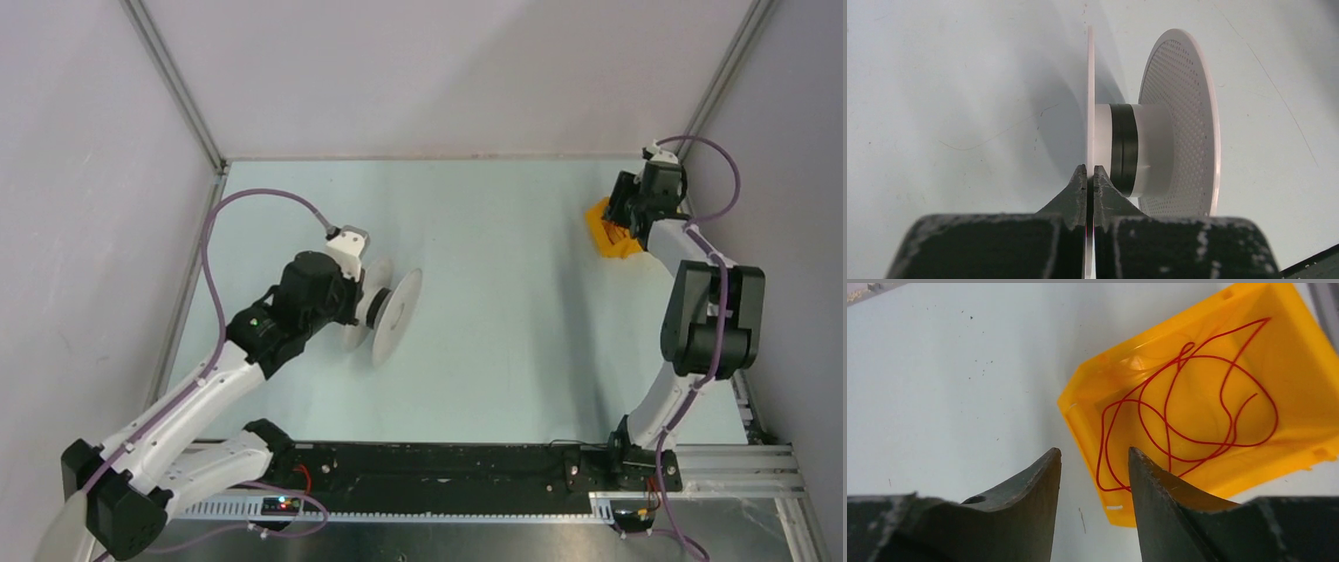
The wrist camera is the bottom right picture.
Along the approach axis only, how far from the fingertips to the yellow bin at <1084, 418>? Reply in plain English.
In the gripper's forward direction, the gap from the tips to the yellow bin at <1084, 418> measures 5.6cm.

